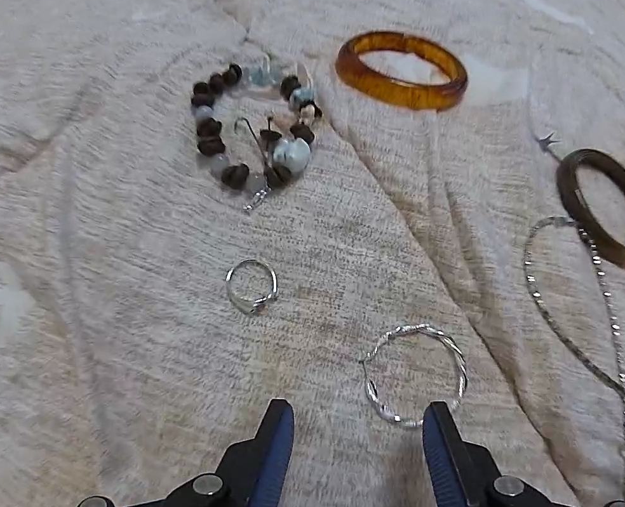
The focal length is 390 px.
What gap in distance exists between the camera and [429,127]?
18.2cm

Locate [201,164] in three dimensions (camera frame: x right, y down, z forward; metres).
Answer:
(-0.047, -0.038, 0.157)

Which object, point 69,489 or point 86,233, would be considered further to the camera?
point 86,233

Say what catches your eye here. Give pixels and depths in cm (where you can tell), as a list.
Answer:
- bedspread (32, 235): 13.8 cm
- twisted silver hoop (415, 375)

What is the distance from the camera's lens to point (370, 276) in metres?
0.146

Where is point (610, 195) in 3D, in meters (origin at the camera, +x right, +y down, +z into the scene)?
(0.173, -0.042, 0.182)

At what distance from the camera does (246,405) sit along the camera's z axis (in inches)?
4.83

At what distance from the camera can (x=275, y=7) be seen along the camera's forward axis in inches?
9.21

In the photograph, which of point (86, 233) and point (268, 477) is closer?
point (268, 477)

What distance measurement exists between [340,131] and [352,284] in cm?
7.4

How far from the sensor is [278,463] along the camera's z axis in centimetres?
9.2

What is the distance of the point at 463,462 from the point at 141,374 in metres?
0.106

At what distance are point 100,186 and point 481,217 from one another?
16.3cm

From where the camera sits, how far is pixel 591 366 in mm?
130

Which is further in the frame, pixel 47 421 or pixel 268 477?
pixel 47 421

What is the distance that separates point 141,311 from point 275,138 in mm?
87

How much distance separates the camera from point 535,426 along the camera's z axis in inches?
4.79

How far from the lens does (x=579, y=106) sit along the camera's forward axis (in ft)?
0.735
